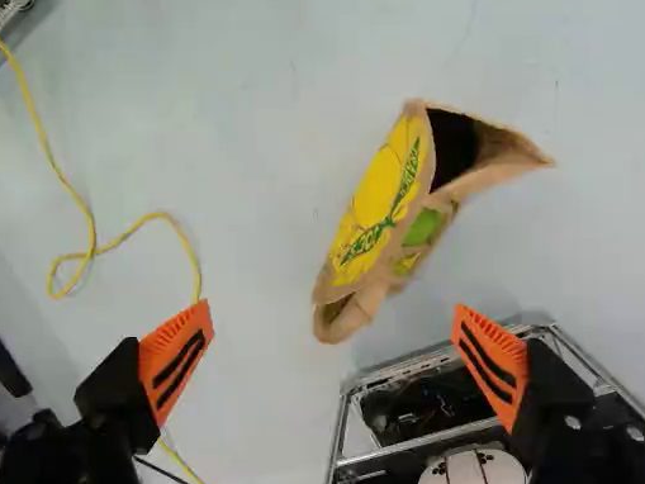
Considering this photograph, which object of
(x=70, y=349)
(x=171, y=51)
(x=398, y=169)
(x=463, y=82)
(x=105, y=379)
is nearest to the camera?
(x=105, y=379)

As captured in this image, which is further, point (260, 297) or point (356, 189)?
point (260, 297)

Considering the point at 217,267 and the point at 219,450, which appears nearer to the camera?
the point at 217,267

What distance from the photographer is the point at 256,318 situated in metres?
0.94

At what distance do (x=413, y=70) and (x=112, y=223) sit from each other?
96.6cm

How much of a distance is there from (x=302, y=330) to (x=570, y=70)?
0.93 metres

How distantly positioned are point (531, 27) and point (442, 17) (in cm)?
19.2

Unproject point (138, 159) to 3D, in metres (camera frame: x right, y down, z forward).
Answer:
(-0.529, -0.238, 0.886)

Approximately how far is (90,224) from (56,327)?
455mm

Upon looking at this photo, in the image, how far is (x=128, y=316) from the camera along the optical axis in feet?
3.38

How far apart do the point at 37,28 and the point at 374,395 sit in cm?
137.6

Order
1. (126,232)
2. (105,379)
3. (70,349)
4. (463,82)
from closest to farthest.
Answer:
(105,379)
(463,82)
(126,232)
(70,349)

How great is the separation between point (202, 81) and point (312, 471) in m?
1.26

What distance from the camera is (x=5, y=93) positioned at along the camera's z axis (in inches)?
36.00

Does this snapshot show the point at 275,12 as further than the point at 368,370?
No

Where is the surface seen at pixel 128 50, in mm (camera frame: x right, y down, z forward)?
(-514, -509, 814)

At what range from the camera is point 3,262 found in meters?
1.08

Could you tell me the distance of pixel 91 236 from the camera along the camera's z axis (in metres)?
0.98

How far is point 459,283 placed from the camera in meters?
0.79

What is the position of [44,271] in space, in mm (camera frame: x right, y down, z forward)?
(-959, 104, 1056)

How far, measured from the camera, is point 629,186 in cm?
67.3

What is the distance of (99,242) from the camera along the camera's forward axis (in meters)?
0.98

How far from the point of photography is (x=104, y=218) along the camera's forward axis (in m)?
0.96
